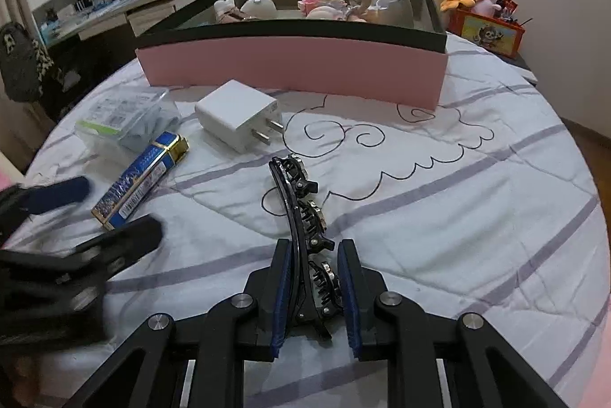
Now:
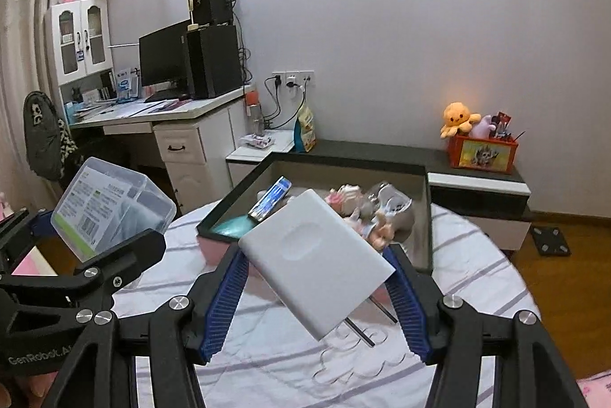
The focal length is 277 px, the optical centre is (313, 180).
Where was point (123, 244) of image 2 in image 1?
on the gripper
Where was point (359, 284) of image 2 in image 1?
moved
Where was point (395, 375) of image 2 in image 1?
[403, 197]
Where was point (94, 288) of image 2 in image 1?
on the gripper
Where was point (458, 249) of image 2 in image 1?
[472, 62]
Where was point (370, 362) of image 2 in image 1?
[358, 175]
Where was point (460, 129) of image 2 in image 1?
[462, 4]
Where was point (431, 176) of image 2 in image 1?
hidden
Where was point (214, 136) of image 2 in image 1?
hidden
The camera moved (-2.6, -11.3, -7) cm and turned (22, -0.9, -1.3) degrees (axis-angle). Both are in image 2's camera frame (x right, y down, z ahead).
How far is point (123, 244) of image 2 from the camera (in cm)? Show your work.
In image 1: it moves with the camera, so can't triangulate
Depth by eye ≈ 9.1 cm
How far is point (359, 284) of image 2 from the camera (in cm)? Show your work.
In image 1: it moved, so can't triangulate
Depth by eye ≈ 9.1 cm
